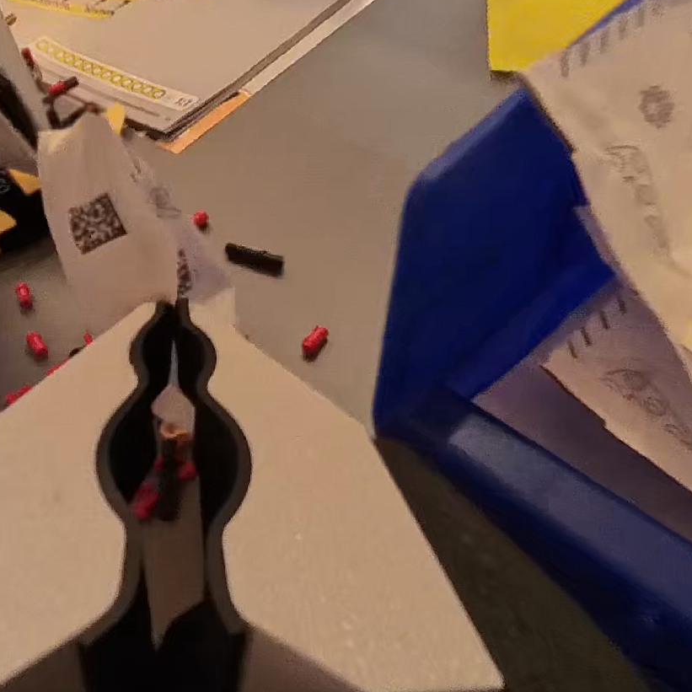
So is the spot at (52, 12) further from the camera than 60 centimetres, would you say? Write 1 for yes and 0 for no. 0
